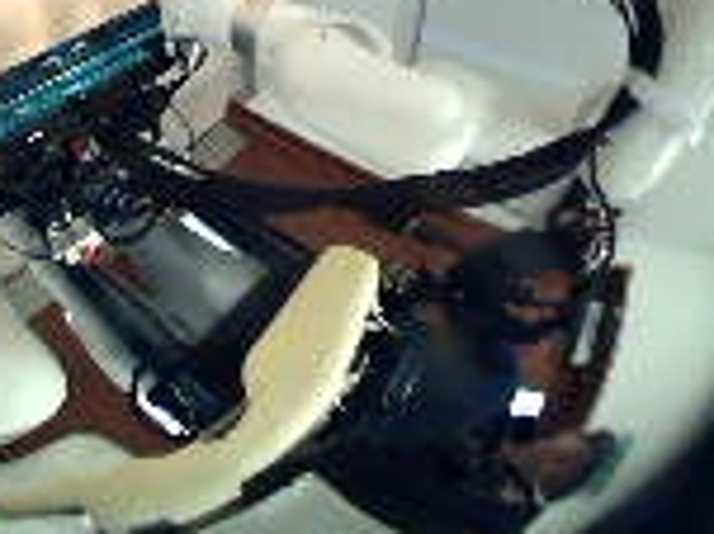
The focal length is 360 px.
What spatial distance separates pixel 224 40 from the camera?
1.256ft

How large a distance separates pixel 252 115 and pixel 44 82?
1507 mm

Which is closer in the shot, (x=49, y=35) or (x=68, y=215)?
(x=49, y=35)

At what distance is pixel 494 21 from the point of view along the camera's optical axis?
3.103ft

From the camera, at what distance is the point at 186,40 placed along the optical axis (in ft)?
1.375

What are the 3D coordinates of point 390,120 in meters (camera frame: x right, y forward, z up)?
(0.030, 0.300, 0.116)

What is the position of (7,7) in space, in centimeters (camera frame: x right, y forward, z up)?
(-31.5, 17.3, 17.0)

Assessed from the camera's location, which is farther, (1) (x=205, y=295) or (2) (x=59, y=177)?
(1) (x=205, y=295)

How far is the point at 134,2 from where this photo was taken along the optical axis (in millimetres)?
285

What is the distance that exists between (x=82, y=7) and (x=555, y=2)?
1.145 m

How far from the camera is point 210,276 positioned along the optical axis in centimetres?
80.8

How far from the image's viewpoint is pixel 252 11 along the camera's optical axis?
1.150ft

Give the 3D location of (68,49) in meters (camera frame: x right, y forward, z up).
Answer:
(-0.345, 0.298, 0.205)

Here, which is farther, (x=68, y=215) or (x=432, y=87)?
(x=68, y=215)

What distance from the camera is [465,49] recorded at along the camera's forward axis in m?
1.060

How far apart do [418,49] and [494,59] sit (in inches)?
10.31

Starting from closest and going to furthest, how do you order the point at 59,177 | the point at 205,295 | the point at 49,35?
the point at 49,35 → the point at 59,177 → the point at 205,295

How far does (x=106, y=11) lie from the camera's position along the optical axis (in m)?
0.263

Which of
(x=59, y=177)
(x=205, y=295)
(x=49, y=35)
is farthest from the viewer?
(x=205, y=295)

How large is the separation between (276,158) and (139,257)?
113.9 centimetres

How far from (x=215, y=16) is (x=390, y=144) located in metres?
0.289

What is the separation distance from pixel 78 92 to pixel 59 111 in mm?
38

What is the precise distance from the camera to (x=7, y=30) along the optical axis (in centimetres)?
19.1
